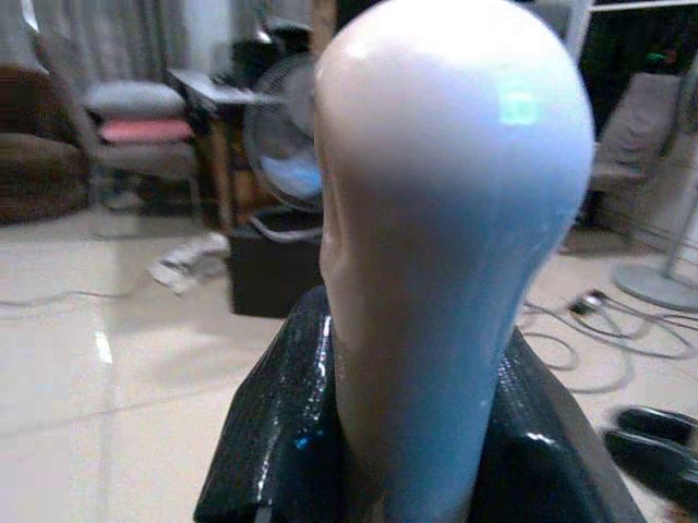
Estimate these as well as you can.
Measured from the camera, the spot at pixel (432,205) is 52 millimetres away.
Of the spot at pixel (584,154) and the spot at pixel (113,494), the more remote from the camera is the spot at pixel (113,494).
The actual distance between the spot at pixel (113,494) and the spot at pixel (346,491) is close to 990 millimetres.
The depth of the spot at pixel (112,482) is 858 millimetres.
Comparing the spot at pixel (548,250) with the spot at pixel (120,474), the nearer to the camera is the spot at pixel (548,250).
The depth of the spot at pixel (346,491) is 62 millimetres.
